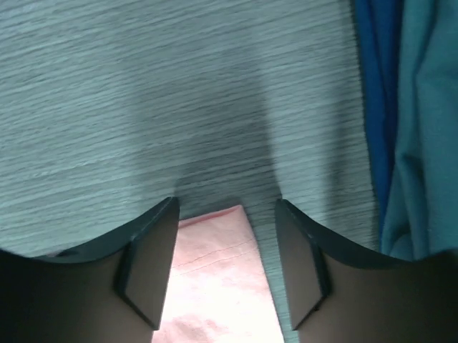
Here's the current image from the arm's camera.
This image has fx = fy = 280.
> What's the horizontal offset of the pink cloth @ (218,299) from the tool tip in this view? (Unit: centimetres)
0.4 centimetres left
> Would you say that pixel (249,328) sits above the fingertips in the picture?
no
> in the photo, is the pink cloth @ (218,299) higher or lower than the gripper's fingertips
lower
